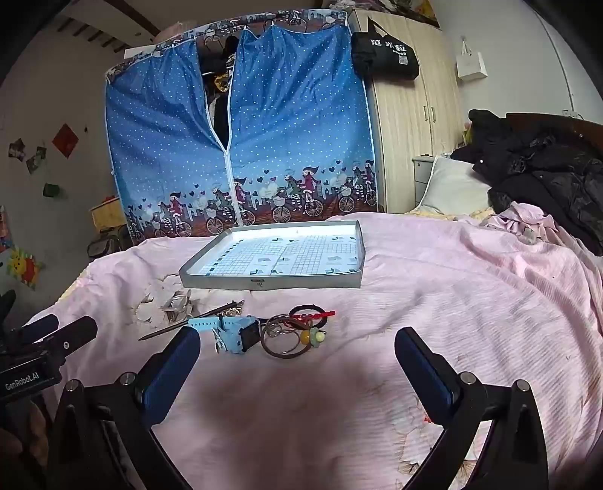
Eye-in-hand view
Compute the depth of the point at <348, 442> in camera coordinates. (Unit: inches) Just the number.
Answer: 5.5
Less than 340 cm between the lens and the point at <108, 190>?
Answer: Yes
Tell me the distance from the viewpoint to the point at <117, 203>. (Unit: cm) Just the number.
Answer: 123.1
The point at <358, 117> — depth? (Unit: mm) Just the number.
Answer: 1013
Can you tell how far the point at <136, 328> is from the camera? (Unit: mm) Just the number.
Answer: 307
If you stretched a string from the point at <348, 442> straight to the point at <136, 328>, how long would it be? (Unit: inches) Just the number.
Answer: 13.8
